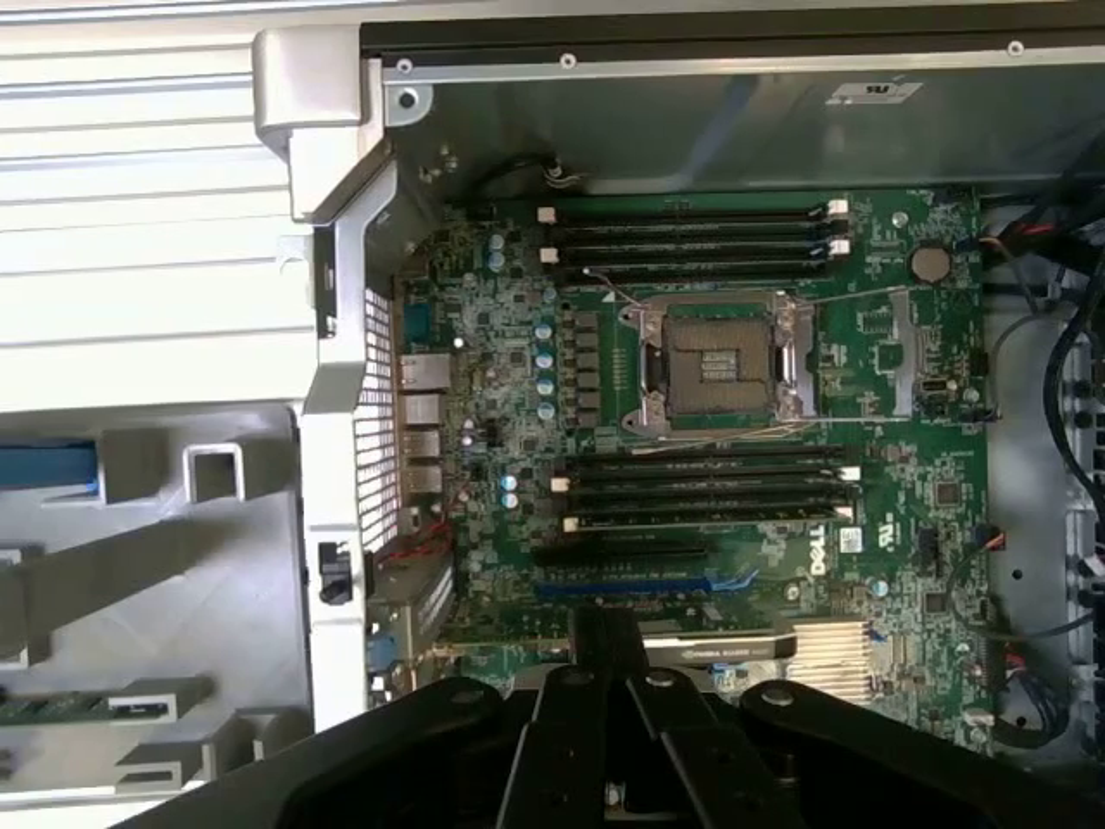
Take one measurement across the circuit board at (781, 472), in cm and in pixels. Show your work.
Real size ≈ 29.9 cm
Opposite edges: (420, 480), (985, 469)
Size in pixels = sqrt((985 - 420)^2 + (480 - 469)^2) = 565 px
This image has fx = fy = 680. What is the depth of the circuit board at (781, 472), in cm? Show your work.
Distance from the camera = focal length * real size / size in pixels = 680 * 29.9 / 565 = 36.0 cm
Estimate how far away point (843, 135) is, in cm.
28.9
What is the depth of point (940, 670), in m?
0.363
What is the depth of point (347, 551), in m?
0.209
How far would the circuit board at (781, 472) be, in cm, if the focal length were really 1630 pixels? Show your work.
Distance from the camera = focal length * real size / size in pixels = 1630 * 29.9 / 565 = 86.3 cm
